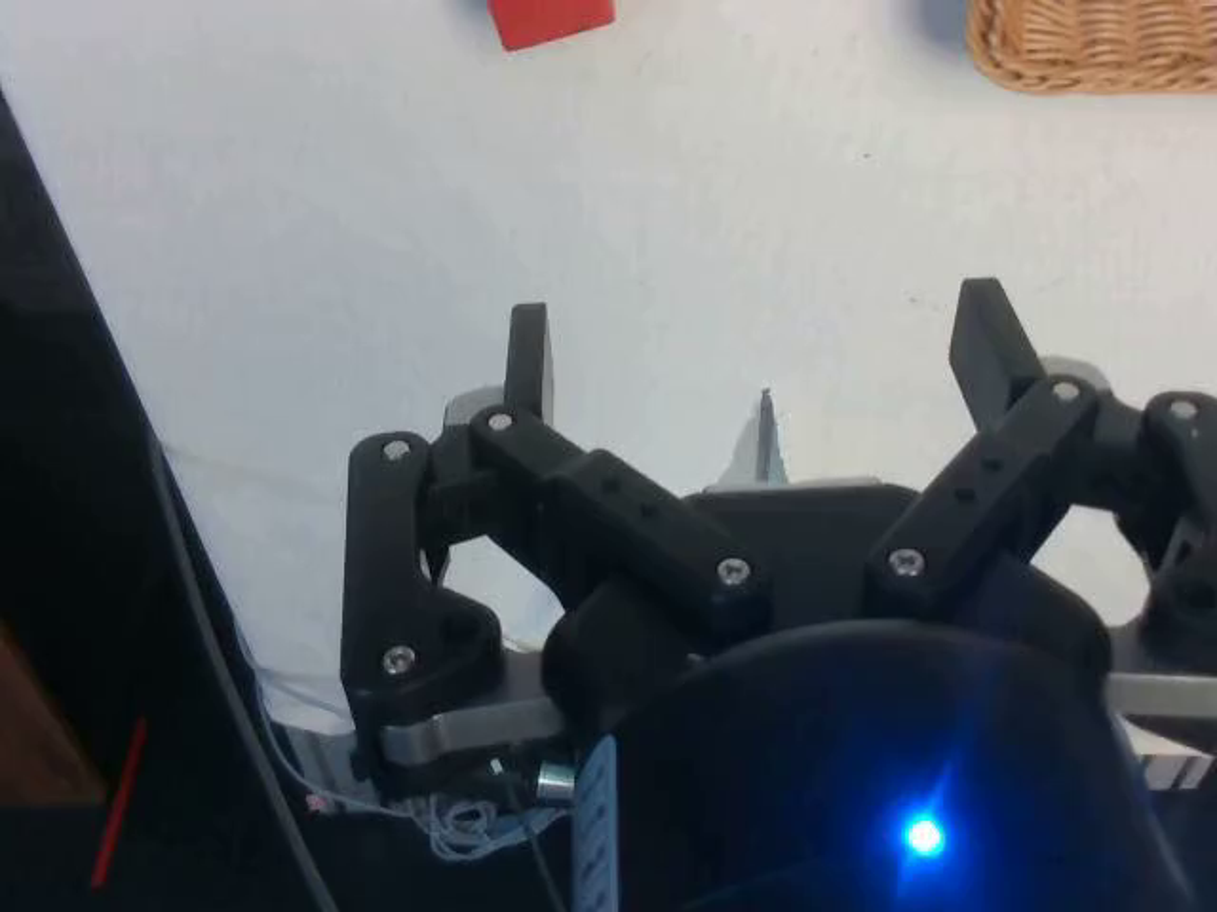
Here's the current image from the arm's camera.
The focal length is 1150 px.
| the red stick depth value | 1537 mm |
